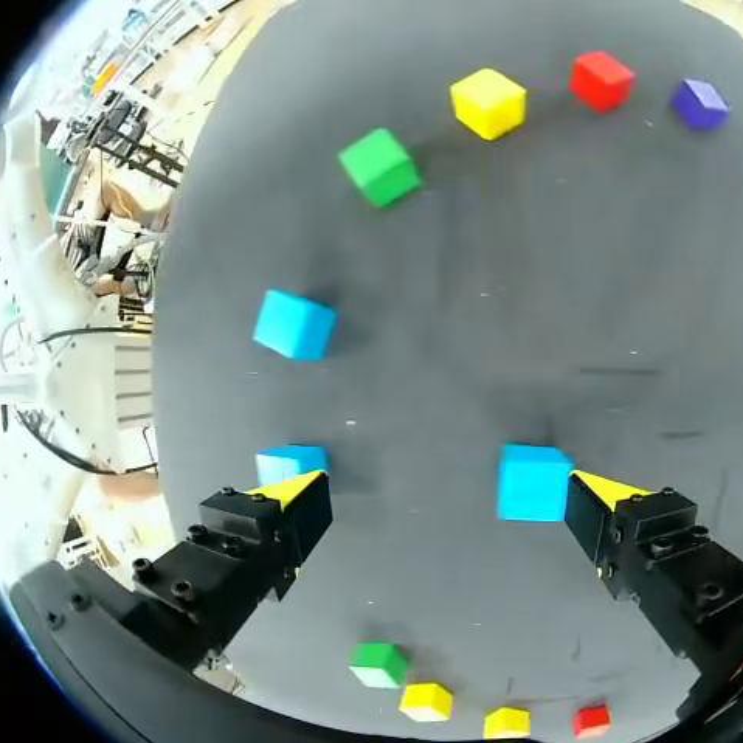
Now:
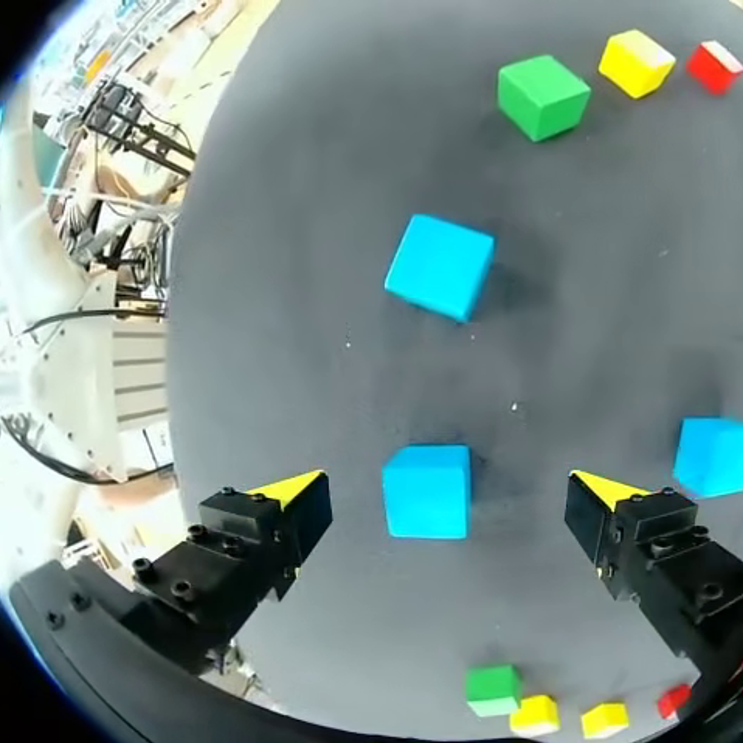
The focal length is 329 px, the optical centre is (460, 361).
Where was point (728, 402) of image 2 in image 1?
[554, 433]
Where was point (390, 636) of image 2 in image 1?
[296, 598]
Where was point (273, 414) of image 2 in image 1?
[217, 419]
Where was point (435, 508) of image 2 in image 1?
hidden
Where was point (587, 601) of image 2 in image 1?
[433, 592]
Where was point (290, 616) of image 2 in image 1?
hidden
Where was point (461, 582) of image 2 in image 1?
[332, 554]
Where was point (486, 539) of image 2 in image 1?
[342, 520]
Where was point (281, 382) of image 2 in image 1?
[221, 397]
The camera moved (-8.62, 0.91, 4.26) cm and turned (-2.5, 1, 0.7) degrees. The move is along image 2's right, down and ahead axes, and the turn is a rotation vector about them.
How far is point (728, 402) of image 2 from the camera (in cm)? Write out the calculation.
Same point in image 1: (554, 433)
Lens distortion: too large to triangulate
Estimated depth ~ 12.1 cm
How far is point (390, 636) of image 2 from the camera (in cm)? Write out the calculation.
Same point in image 1: (296, 598)
Lens distortion: too large to triangulate
Estimated depth ~ 14.6 cm
